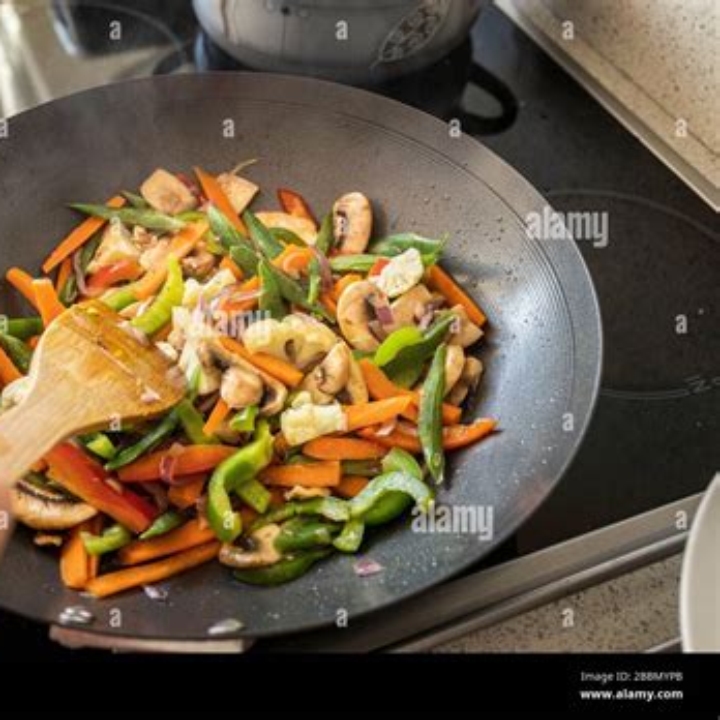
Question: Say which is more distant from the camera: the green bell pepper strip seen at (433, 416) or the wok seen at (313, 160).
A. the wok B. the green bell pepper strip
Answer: A

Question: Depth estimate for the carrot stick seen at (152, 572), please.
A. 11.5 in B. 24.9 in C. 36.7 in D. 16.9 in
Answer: B

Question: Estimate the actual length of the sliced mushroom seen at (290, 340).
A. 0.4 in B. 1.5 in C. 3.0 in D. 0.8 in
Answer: B

